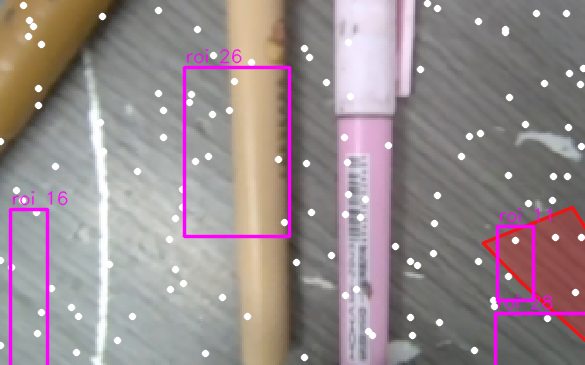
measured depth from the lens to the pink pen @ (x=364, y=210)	8.5 cm
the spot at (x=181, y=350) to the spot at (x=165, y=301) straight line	1.2 cm
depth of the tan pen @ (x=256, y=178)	8.9 cm
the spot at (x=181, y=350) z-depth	10.4 cm
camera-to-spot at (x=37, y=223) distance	10.6 cm
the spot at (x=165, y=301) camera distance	10.4 cm
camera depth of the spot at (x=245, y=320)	9.3 cm
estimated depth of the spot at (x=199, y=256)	10.2 cm
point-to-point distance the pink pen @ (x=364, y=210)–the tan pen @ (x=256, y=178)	2.4 cm
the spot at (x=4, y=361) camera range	11.0 cm
